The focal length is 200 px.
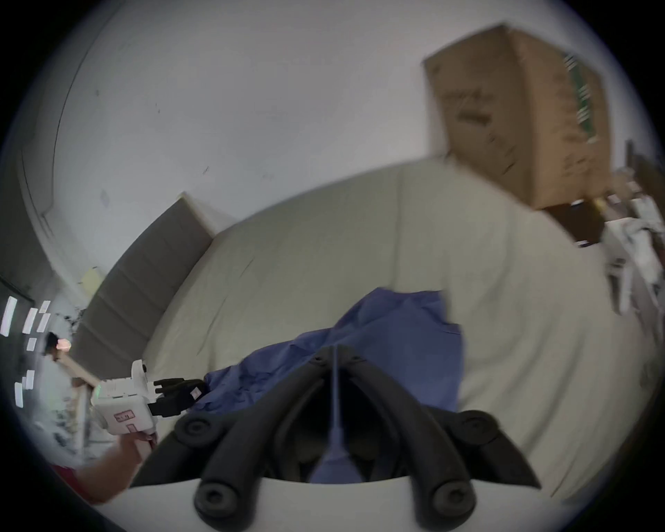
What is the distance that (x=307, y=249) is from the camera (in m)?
0.543

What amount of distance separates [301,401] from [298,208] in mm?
811

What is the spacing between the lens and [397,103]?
63.5cm

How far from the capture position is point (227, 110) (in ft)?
2.192

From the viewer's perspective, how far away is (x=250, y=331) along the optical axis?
0.408 m

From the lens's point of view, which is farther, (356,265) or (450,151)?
(450,151)

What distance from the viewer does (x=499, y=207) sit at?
362mm

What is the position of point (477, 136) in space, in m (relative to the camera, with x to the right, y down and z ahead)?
(0.500, -0.445, 0.455)

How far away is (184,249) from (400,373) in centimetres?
121.0

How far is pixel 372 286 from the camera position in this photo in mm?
365

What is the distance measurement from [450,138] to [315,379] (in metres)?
1.044

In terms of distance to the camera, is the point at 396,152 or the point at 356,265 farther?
the point at 396,152

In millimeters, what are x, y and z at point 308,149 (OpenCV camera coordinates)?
(-114, -556, 826)

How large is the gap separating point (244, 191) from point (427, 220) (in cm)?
97.4

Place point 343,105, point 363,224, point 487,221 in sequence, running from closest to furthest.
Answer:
point 487,221
point 363,224
point 343,105

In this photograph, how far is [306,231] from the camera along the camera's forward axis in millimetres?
622

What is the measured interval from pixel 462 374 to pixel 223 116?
4.069 ft

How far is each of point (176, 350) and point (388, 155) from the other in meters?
1.166

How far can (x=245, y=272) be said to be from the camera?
23.73 inches

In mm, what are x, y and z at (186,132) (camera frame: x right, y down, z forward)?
(-809, -743, 717)

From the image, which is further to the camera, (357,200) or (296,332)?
(357,200)

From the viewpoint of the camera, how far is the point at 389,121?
70.0 cm

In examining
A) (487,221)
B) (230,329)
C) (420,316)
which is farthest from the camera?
(230,329)
